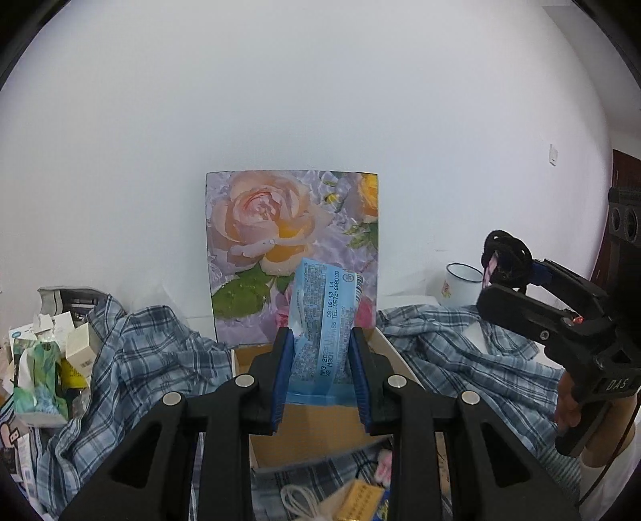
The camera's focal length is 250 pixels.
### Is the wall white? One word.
Yes

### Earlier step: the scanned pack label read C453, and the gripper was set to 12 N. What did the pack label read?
The pack label read C453.

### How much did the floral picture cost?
I can't tell its price from the photo.

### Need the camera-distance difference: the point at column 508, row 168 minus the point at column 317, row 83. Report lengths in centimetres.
20.7 centimetres

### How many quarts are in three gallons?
There are 12 quarts in three gallons.

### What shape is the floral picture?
Rectangular, slightly taller than wide

